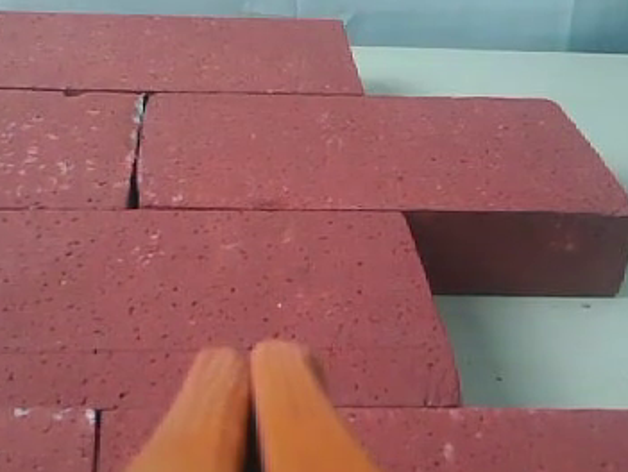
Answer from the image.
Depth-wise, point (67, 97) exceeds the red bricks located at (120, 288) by 5.1 inches.
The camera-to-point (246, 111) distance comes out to 18.8 inches.
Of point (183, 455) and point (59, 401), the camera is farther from point (59, 401).
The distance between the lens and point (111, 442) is 11.3 inches.
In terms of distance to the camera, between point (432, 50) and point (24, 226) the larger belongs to point (432, 50).
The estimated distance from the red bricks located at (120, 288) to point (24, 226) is 2.4 inches.
